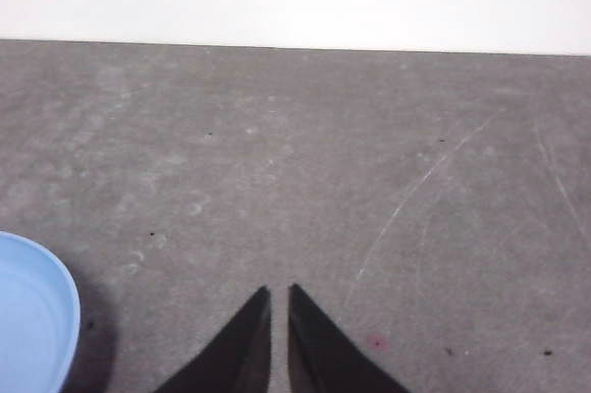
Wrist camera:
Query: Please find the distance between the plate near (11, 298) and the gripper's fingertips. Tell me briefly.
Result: Looks like 8.3in.
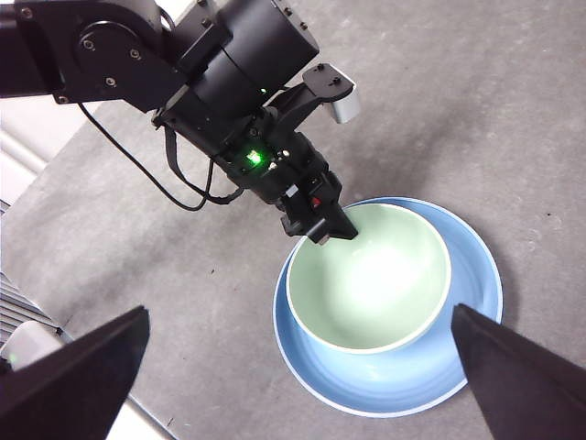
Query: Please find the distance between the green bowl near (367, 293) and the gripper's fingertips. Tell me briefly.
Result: Looks like 10.3in.
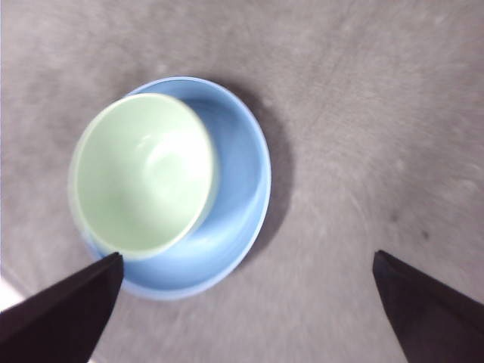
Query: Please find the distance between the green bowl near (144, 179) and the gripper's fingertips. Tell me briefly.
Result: Looks like 9.2in.
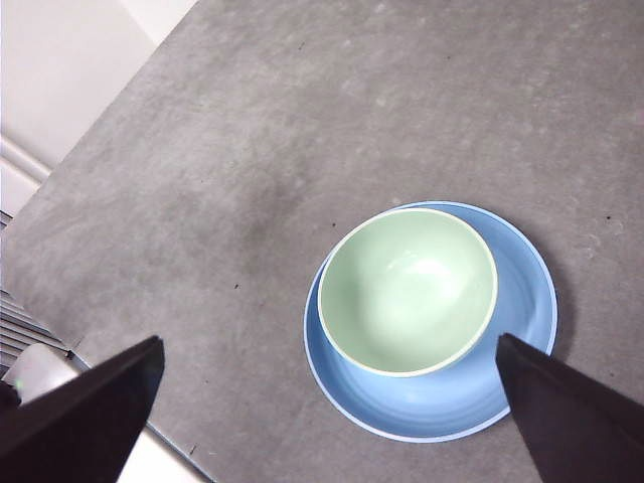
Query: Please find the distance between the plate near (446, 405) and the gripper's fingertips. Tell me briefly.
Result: Looks like 9.6in.
